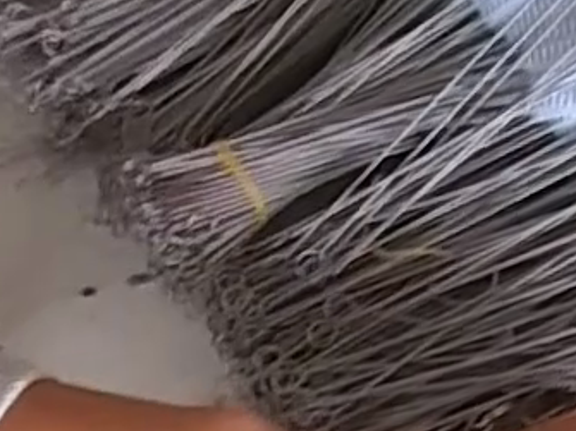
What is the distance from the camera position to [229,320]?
0.38 meters

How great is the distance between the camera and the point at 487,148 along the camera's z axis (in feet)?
1.25

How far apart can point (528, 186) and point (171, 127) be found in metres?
0.14

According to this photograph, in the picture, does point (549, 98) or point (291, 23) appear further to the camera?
point (291, 23)

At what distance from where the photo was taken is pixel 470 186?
38.0 centimetres

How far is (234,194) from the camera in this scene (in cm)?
37.8

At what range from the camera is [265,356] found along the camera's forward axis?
36.5 cm

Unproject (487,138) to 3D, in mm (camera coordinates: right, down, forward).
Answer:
(71, -28, 380)

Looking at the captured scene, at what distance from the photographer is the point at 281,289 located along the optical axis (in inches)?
14.77

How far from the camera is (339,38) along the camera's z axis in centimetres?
42.2

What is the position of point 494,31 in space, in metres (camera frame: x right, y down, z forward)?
(0.075, -0.067, 0.384)

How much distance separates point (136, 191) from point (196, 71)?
0.235ft

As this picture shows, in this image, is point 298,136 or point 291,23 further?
point 291,23

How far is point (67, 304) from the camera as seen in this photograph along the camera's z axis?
409mm

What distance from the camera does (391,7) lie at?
415 millimetres

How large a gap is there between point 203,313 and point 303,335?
39 mm

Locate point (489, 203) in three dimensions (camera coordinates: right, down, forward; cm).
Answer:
(7.2, -0.4, 37.9)

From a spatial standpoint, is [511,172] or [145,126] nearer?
[511,172]

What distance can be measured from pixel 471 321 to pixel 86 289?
14.7 centimetres

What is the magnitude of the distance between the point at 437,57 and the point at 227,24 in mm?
100

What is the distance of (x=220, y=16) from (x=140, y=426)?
0.22m
